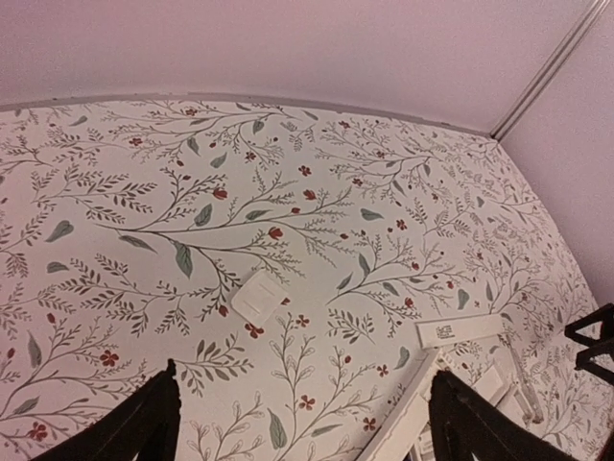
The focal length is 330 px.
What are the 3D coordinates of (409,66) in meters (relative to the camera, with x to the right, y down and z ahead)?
(0.189, -0.286, 0.521)

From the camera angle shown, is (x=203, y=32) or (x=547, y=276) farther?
(x=547, y=276)

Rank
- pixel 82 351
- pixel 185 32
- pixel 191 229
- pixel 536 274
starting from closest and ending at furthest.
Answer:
pixel 82 351, pixel 191 229, pixel 185 32, pixel 536 274

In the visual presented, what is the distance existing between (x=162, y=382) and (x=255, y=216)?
0.872 feet

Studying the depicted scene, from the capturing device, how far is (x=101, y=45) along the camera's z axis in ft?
1.075

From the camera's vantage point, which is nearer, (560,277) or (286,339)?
(286,339)

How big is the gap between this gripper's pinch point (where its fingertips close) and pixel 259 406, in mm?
174

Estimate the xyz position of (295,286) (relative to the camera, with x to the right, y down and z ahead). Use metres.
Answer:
(-0.008, 0.058, 0.312)

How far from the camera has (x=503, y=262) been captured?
44.7 centimetres

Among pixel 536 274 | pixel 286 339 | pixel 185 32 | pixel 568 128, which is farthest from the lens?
pixel 568 128

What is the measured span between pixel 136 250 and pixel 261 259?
0.397ft

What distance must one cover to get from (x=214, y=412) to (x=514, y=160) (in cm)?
88.7

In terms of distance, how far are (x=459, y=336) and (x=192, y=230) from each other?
31.7 centimetres

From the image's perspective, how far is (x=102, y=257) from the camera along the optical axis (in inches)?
10.21

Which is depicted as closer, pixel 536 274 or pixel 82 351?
pixel 82 351

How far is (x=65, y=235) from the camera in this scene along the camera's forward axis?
0.256m

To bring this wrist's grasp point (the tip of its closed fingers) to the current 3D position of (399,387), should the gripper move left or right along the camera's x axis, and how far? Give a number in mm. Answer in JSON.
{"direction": "right", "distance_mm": 92}

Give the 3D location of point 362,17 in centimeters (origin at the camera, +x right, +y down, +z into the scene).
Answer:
(8.7, -31.2, 41.9)

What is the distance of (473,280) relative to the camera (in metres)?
0.400

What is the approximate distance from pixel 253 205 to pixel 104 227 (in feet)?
0.524

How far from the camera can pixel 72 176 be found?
0.292 meters

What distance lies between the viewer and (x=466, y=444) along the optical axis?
0.226 ft

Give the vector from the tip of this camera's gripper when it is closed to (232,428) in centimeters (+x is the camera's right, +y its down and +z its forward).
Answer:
(-5.6, 10.6, 12.5)

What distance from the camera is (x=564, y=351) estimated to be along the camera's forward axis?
0.387 m

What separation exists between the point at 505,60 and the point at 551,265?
0.440m

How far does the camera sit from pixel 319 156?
43.6cm

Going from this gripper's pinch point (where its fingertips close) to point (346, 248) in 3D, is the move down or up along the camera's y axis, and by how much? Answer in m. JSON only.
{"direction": "up", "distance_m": 0.027}
